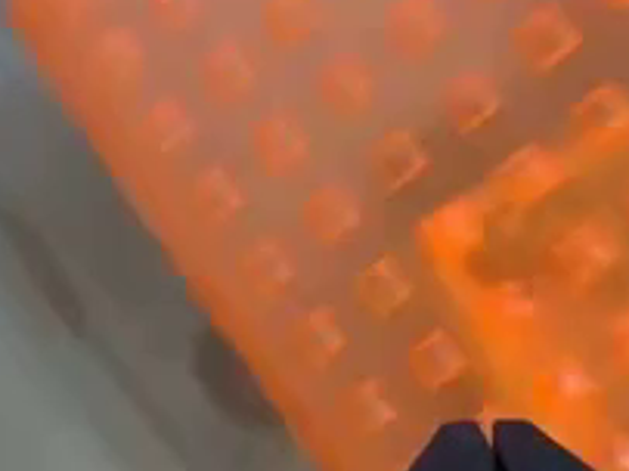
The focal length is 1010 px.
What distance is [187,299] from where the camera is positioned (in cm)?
27.1

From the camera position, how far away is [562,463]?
3.55 inches

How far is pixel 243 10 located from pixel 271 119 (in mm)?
21

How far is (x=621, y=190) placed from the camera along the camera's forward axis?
170mm

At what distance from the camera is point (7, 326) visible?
29.6 centimetres

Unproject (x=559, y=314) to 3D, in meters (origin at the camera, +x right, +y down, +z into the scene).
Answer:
(0.044, 0.014, 0.176)

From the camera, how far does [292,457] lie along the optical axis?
0.27 m

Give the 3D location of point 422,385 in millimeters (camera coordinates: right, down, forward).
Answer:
(20, 28, 184)

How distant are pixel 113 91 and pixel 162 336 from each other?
8.9cm

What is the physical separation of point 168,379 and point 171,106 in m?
0.10

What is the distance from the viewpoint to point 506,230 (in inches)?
6.97

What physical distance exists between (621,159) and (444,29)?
3.8cm

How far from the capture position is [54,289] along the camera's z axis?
0.944ft

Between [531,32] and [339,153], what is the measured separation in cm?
4.1

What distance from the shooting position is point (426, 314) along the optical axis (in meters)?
0.18

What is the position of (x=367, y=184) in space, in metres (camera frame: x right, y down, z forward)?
(0.010, -0.009, 0.184)

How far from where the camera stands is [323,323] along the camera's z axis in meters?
0.19

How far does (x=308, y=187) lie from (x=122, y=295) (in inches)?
4.23
